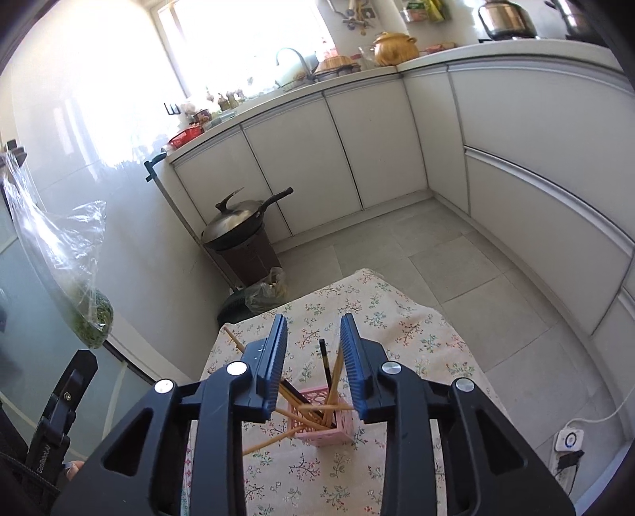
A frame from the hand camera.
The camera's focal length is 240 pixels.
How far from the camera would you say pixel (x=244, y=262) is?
Close to 41.4 inches.
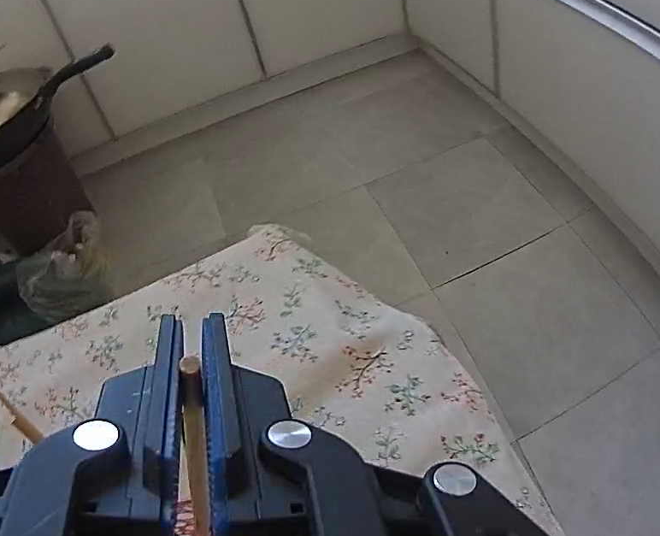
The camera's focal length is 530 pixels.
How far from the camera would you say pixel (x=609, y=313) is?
Close to 30.9 inches.
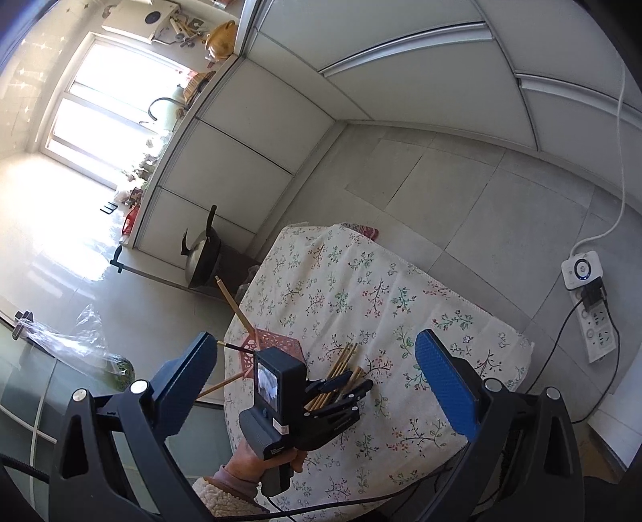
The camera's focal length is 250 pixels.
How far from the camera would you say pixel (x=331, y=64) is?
Close to 24.7 inches.
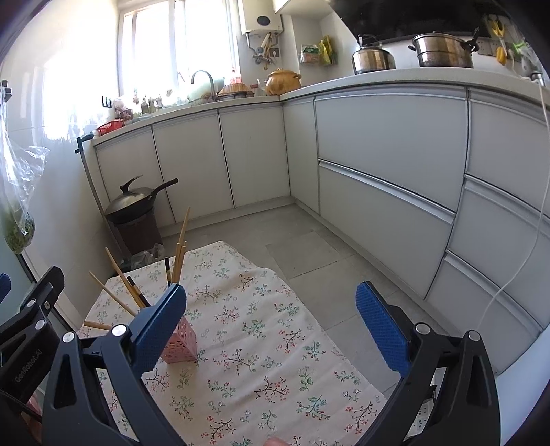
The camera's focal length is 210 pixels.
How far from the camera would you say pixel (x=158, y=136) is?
Close to 40.1 inches.
